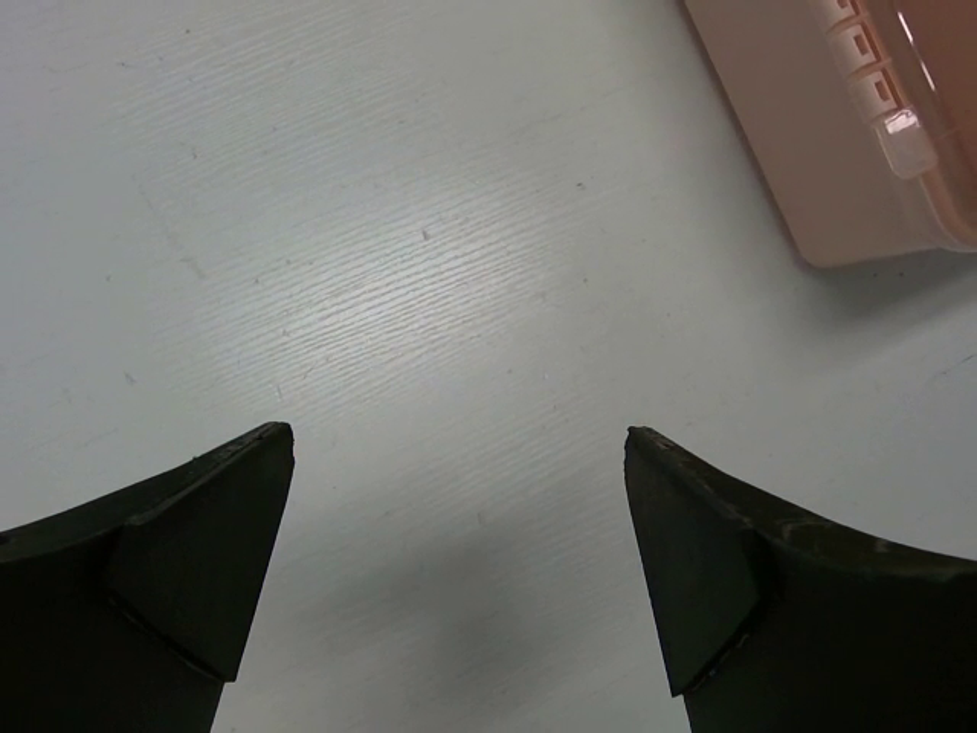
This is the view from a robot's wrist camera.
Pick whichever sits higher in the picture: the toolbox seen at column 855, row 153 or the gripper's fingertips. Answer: The toolbox seen at column 855, row 153.
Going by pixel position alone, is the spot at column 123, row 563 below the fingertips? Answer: Yes.
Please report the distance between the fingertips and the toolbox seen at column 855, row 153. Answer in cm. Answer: 23.4 centimeters.
